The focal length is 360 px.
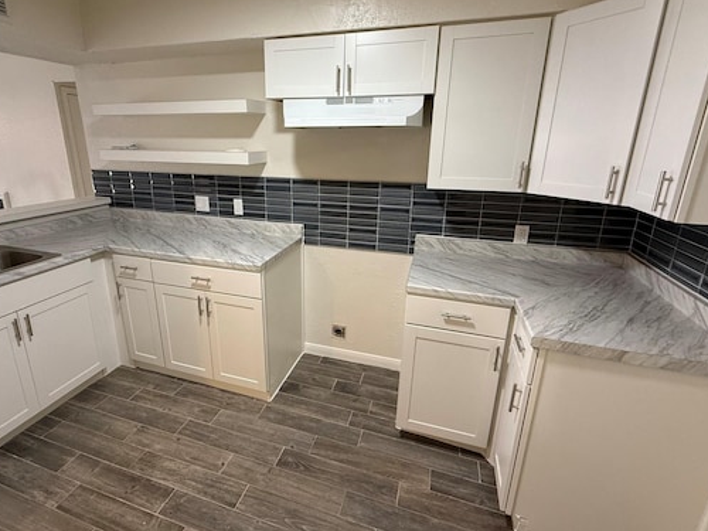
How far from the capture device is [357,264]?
247cm

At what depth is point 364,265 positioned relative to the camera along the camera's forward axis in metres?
2.46

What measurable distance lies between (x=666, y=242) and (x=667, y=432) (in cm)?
82

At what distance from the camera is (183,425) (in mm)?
2021

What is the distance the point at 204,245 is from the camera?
2.20m

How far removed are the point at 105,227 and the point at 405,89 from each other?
7.89 ft

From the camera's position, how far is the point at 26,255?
6.56 feet

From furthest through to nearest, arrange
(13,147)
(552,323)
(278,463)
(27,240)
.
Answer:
1. (13,147)
2. (27,240)
3. (278,463)
4. (552,323)

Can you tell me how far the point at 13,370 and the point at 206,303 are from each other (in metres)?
0.97

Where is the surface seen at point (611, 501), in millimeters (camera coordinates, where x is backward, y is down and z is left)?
(-1516, 865, -932)

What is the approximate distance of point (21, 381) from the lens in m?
1.76

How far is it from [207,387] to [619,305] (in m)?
2.26

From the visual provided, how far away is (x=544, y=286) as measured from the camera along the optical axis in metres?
1.81

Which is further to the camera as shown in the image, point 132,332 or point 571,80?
point 132,332

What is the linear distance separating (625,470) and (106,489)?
2124mm

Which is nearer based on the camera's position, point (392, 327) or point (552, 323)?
point (552, 323)

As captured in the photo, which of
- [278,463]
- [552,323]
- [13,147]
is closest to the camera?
[552,323]

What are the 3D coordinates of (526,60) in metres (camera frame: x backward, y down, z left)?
(-1.65, -0.92, -0.75)

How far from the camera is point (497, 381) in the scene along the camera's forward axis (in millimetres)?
1796

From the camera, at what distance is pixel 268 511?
162 cm

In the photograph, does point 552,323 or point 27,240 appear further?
point 27,240

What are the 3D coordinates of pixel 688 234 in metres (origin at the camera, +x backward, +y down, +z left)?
(-1.61, -0.14, -1.33)

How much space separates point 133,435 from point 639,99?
108 inches
